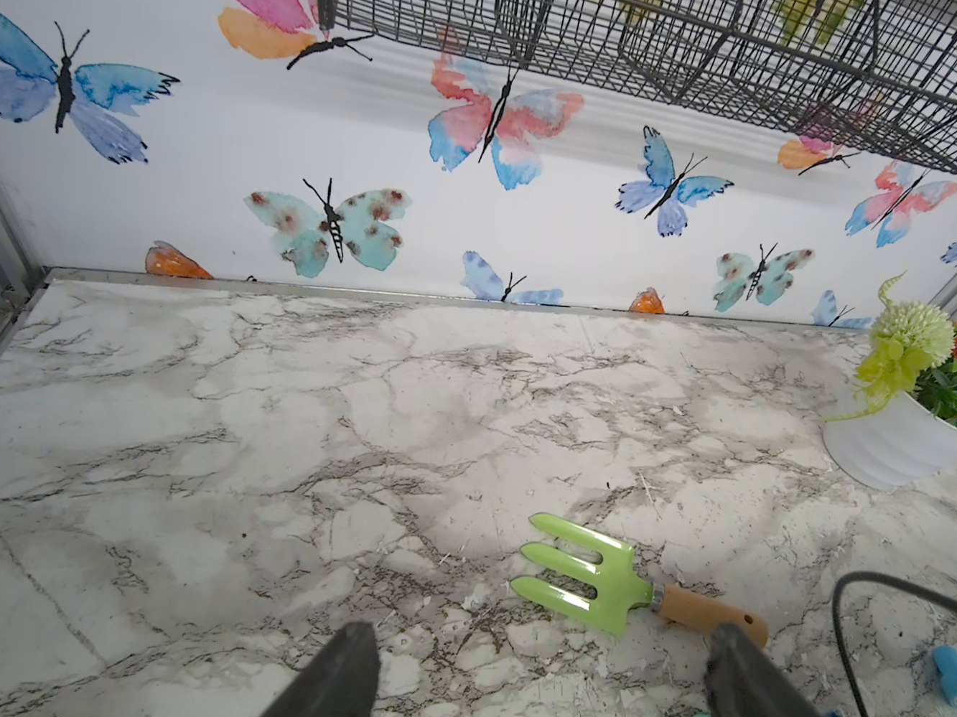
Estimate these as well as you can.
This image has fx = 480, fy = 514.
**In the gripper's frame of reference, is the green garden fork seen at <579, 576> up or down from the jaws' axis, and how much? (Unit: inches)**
down 8.4

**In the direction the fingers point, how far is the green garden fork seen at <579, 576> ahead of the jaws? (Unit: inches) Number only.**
7.9

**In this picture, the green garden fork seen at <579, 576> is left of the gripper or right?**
right

